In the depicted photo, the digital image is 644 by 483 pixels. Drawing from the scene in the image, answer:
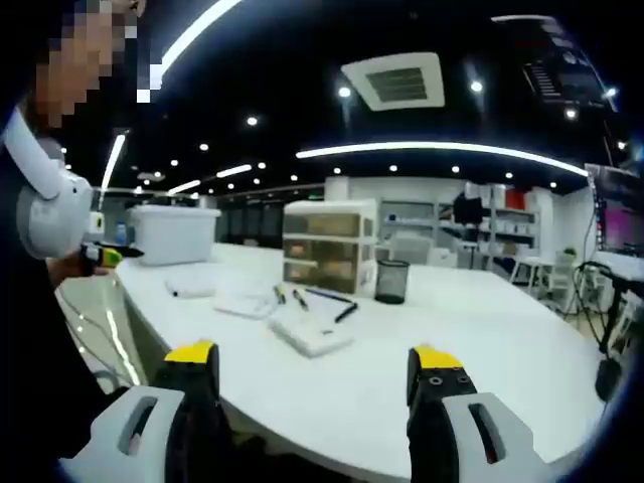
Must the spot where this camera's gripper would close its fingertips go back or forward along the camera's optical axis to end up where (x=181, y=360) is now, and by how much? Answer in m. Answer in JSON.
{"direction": "back", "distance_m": 0.053}

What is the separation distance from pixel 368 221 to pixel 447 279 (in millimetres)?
492

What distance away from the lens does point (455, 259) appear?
2342mm

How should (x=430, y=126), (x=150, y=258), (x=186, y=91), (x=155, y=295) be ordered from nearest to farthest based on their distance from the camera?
(x=155, y=295), (x=150, y=258), (x=186, y=91), (x=430, y=126)

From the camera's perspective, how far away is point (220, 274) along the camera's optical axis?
684mm

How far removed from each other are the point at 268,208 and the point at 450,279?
5.629m

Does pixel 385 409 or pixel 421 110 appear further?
pixel 421 110

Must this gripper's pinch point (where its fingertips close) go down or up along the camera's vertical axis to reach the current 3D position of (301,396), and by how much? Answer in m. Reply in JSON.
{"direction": "down", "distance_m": 0.093}

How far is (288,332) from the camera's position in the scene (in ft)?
0.973

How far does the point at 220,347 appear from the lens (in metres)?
0.251

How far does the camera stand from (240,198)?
5.996 metres

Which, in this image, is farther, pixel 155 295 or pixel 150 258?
pixel 150 258

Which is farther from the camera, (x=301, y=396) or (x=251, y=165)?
(x=251, y=165)

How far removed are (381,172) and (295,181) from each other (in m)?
2.395

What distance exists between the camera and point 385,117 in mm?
2641

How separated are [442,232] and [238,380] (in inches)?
202.21

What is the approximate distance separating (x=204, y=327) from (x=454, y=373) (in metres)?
0.345

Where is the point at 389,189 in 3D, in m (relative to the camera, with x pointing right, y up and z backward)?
(1.920, 1.584, -5.237)

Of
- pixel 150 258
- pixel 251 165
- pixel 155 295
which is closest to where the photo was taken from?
pixel 155 295

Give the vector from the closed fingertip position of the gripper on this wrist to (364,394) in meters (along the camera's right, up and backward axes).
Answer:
(0.038, -0.096, -0.053)

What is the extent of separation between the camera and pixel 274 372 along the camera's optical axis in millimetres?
214

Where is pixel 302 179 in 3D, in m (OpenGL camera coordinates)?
(-0.414, 1.970, -5.757)

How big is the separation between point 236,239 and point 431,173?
562.5 centimetres

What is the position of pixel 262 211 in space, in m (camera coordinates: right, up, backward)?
(-1.573, 1.085, -5.900)

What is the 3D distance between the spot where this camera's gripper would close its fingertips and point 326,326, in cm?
21.5

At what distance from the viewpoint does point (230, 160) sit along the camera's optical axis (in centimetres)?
473.3

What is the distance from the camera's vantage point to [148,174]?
4638 millimetres
